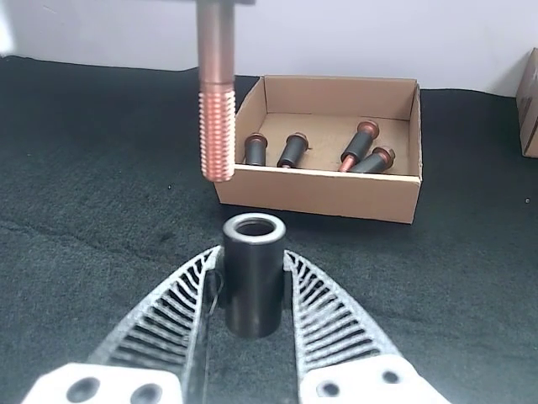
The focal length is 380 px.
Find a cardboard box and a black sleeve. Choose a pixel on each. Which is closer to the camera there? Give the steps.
Cardboard box: pixel (324, 191), depth ~ 27.7 cm
Black sleeve: pixel (252, 282), depth ~ 11.7 cm
Comparison: 11.7 < 27.7
Closer to the camera: black sleeve
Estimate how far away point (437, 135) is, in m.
0.360
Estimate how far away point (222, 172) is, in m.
0.119
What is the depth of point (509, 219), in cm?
27.6
